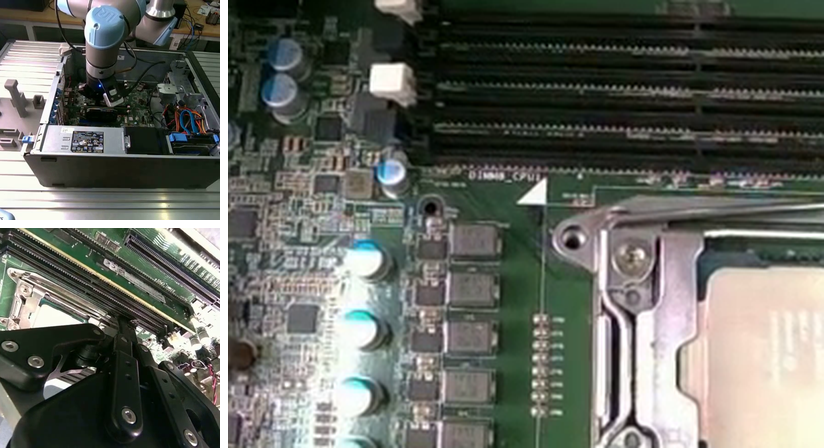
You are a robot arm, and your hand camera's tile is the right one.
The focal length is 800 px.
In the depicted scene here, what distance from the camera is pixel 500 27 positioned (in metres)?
0.186

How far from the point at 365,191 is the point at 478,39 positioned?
0.044m

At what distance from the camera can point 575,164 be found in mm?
181

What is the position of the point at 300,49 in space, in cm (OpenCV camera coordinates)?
(-5.1, -4.0, 18.2)

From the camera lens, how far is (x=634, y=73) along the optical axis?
183mm

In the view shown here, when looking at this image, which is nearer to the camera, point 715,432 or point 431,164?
point 715,432

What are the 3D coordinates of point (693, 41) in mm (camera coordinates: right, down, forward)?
(39, -42, 184)

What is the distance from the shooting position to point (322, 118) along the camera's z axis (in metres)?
0.186

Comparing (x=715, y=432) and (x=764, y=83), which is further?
(x=764, y=83)

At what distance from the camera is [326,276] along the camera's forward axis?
17.8cm

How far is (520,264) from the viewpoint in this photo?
0.583 feet

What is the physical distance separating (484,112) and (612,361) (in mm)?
62

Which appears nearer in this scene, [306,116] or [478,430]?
[478,430]

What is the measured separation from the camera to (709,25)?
184 millimetres

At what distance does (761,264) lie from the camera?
0.562 feet

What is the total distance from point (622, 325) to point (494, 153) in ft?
0.157

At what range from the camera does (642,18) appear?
0.185 m

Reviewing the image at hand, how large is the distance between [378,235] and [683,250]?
0.067m

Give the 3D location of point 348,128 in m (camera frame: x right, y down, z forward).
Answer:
(-0.041, -0.022, 0.186)

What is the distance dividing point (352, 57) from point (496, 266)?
61mm

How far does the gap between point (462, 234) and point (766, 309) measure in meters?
0.066
